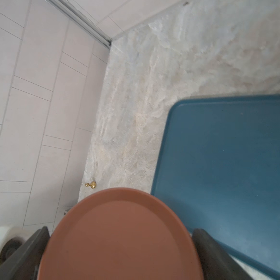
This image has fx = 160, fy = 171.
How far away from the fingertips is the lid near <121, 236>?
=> 1.1 cm
